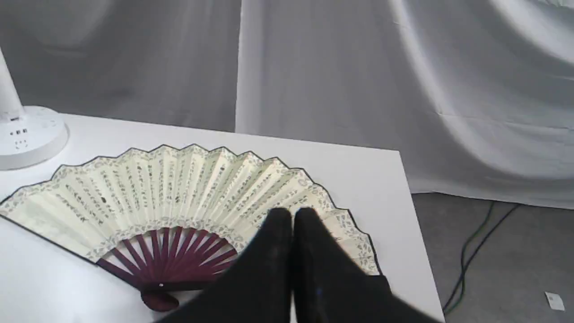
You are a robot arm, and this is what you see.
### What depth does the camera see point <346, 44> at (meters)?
about 1.462 m

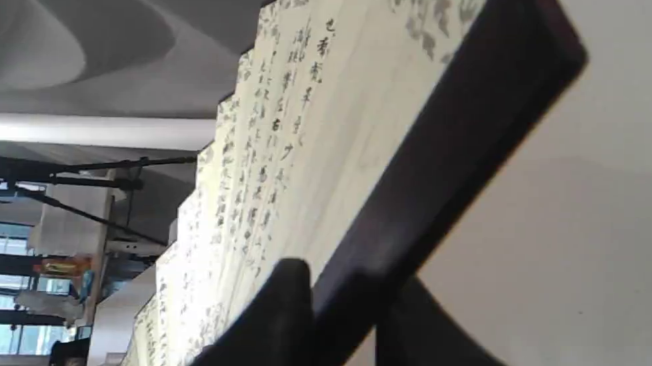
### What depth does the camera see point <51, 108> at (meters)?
about 2.374 m

